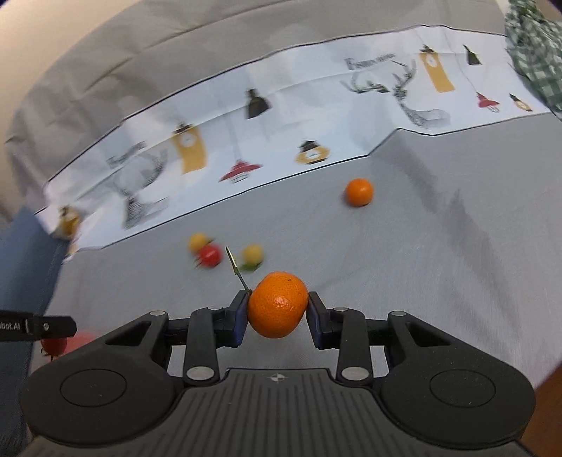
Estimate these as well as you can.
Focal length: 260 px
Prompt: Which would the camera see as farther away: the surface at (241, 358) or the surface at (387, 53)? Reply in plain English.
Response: That would be the surface at (387, 53).

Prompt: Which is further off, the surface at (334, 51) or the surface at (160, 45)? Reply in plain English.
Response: I'd go with the surface at (334, 51).

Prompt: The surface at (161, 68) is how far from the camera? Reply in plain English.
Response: Close to 43.6 cm.

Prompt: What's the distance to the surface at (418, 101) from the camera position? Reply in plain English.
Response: The surface at (418, 101) sits about 45.1 cm away.

